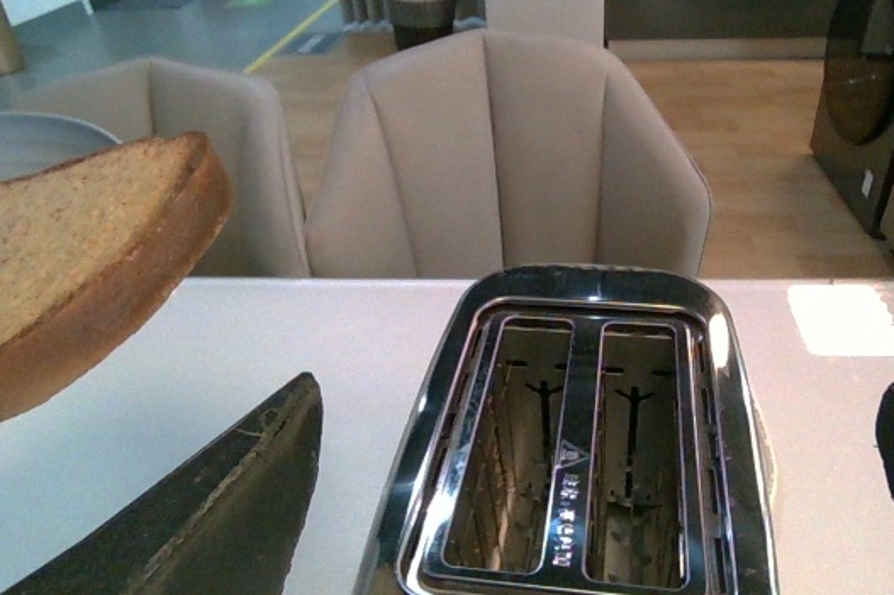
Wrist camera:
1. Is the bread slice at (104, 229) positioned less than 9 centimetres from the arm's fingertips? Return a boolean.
false
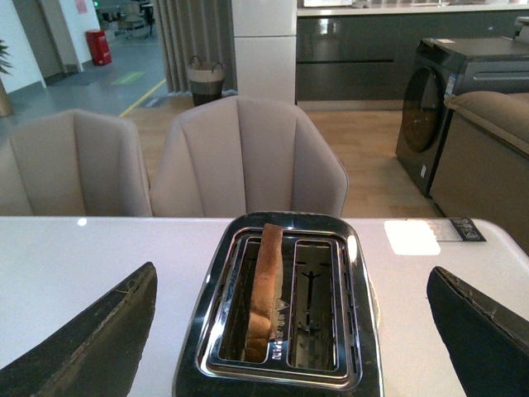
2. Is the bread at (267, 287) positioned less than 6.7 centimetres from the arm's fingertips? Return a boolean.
false
